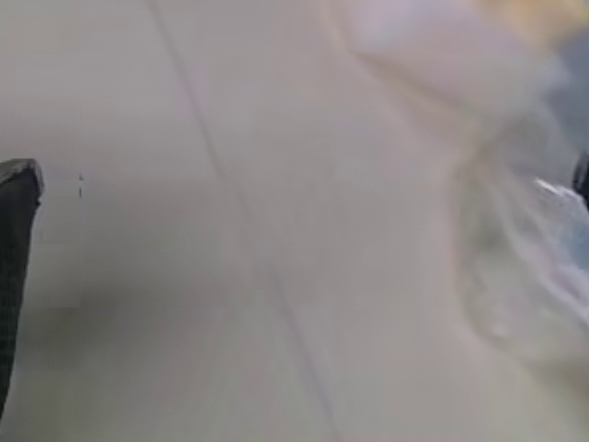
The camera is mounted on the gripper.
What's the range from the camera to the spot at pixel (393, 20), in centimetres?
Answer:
Roughly 40.0 cm from the viewpoint.
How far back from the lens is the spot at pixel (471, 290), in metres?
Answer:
About 0.400 m from the camera.
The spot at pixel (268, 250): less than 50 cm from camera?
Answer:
Yes.
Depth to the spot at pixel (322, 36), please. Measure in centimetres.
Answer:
40.8 cm, roughly.
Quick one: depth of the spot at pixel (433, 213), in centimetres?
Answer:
That's 40.9 cm.
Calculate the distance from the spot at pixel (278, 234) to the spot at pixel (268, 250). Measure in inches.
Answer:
It's about 0.4 in.
